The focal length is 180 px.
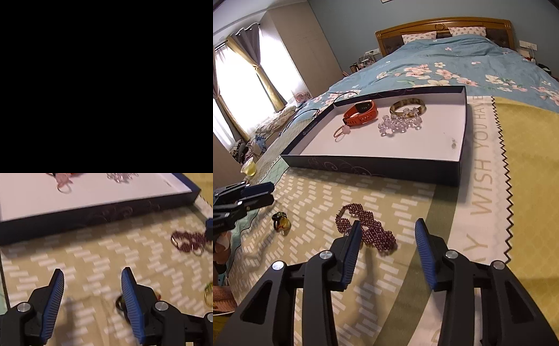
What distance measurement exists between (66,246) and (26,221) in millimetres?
47

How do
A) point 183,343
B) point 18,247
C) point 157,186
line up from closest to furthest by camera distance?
1. point 183,343
2. point 18,247
3. point 157,186

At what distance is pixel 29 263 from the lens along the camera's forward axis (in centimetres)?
15.2

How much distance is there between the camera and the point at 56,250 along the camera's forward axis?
167 millimetres

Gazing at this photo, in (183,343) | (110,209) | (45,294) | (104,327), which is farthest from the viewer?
(110,209)

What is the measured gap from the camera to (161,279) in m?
0.175

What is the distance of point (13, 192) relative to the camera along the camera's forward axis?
0.644 feet

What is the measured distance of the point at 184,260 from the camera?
0.197m

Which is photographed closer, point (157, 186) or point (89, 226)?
point (89, 226)

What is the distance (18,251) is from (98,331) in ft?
0.335

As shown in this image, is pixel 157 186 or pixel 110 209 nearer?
pixel 110 209

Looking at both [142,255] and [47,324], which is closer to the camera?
[47,324]

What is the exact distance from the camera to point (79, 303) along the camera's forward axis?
0.143 m

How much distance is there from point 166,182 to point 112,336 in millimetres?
280

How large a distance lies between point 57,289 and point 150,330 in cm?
5.9

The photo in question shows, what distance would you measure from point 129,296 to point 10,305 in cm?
9.4

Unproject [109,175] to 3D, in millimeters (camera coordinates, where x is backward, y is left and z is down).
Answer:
(-259, -7, -131)

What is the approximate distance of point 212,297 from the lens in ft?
0.571

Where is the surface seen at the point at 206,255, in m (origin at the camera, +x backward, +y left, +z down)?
(-0.209, -0.131, 0.000)

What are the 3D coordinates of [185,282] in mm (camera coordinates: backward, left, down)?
(-179, -86, 27)

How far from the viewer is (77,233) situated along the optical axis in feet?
0.607

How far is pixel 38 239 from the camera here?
0.553ft

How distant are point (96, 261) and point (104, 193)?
0.111m
